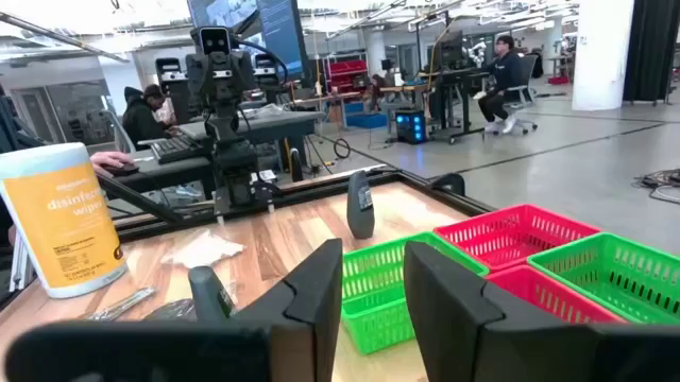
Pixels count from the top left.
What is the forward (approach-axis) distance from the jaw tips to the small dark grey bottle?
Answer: About 403 mm along the axis.
